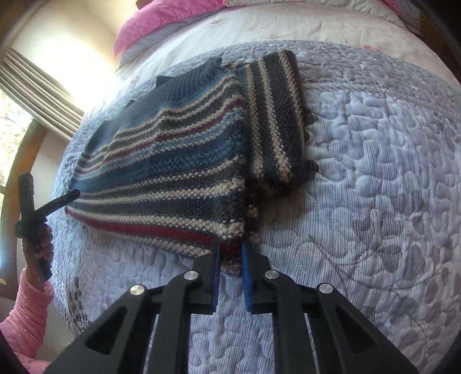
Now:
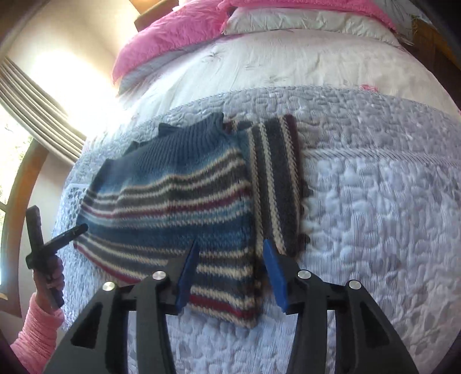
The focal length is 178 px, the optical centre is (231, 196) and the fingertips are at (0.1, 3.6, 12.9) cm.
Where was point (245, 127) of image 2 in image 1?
[243, 65]
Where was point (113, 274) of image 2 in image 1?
[98, 226]
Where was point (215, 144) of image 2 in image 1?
[211, 78]
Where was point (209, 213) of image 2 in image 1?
[201, 134]
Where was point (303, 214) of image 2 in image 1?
[308, 140]
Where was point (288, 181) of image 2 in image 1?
[289, 101]
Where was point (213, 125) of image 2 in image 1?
[210, 64]
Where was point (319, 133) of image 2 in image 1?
[320, 71]
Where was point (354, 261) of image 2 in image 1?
[373, 194]
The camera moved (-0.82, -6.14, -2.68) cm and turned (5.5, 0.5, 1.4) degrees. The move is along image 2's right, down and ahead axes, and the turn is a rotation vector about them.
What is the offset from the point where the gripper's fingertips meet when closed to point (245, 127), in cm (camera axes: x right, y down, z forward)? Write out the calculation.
Same point in image 1: (243, 65)
Lens distortion: too large to triangulate
Depth by eye ≈ 23.8 cm
Right of the camera ≈ 2.0 cm
Down from the camera ≈ -9.7 cm
From the fingertips = (right, down, depth) - fingertips = (2.0, -9.7, 23.8) - (0.1, 3.6, 12.9) = (1.9, -13.3, 10.9) cm
Between the fingers? no
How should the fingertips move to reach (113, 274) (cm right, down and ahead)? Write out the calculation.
Same point in image 1: (98, 226)
Lens distortion: too large to triangulate
Depth by eye ≈ 23.7 cm
Right of the camera ≈ -20.4 cm
Down from the camera ≈ 13.6 cm
From the fingertips = (right, down, depth) - fingertips = (-20.4, 13.6, 23.7) - (0.1, 3.6, 12.9) = (-20.5, 10.0, 10.8) cm
Between the fingers? no
